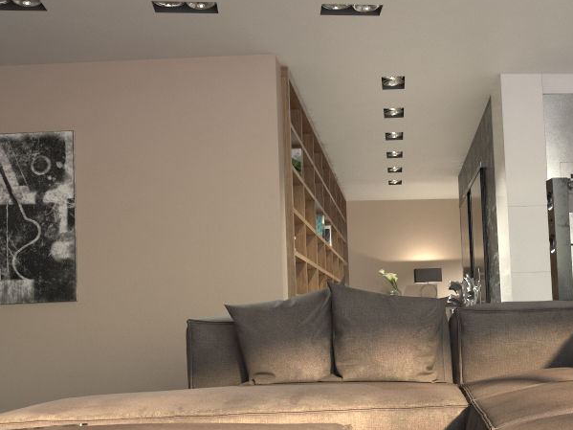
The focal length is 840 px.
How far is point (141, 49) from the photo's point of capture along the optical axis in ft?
19.1

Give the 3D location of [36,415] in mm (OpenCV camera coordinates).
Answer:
(-771, 625, 2715)

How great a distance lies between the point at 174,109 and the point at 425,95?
7.19ft

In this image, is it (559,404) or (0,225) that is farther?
(0,225)

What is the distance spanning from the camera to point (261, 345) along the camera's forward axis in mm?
3138

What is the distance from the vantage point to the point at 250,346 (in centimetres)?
316

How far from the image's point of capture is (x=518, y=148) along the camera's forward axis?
634 cm

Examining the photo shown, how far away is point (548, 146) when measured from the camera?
6362mm

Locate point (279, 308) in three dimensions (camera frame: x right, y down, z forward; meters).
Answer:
(-0.02, 0.36, 3.20)

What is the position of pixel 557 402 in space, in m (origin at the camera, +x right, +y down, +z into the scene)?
(0.65, 0.45, 1.94)

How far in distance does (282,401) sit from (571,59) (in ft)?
14.4

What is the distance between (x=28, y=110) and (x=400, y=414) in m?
4.38

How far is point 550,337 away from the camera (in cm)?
312

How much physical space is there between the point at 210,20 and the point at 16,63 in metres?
1.62

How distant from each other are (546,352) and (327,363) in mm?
843

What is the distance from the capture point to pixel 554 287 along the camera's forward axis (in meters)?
3.79

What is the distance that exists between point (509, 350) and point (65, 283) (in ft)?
11.9

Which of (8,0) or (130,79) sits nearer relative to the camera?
(8,0)

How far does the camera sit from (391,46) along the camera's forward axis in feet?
18.9

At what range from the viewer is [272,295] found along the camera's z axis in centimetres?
573

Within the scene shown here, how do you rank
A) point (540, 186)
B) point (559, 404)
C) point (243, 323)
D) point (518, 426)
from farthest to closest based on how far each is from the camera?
point (540, 186), point (243, 323), point (559, 404), point (518, 426)

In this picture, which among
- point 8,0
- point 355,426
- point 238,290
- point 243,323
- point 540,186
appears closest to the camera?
point 355,426
